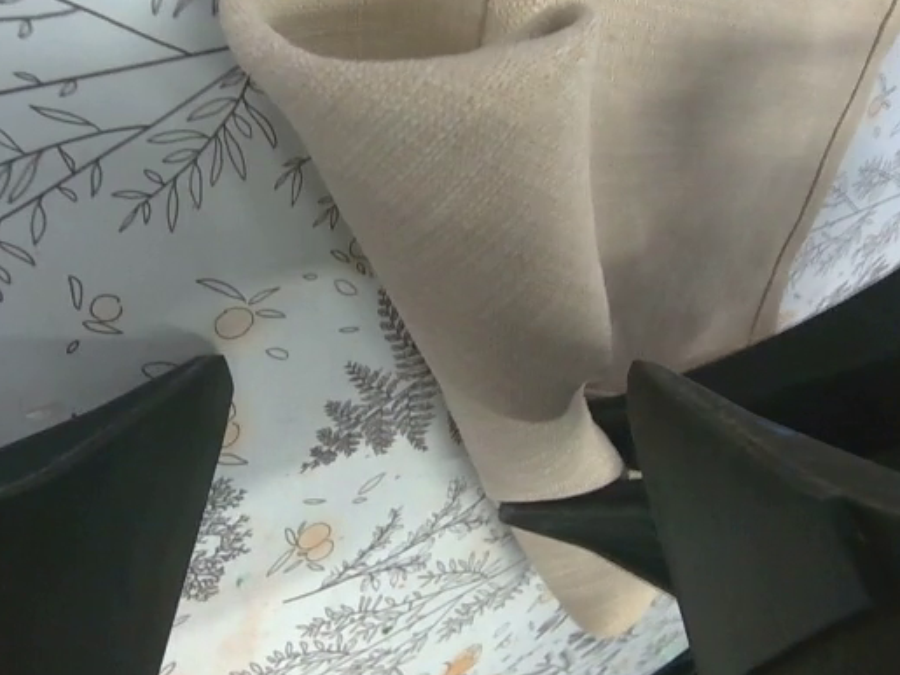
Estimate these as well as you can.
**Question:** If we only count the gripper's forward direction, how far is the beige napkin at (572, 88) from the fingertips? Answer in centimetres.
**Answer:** 1.5 cm

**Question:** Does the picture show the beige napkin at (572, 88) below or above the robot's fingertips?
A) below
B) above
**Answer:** B

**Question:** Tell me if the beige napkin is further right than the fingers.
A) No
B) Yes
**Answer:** B

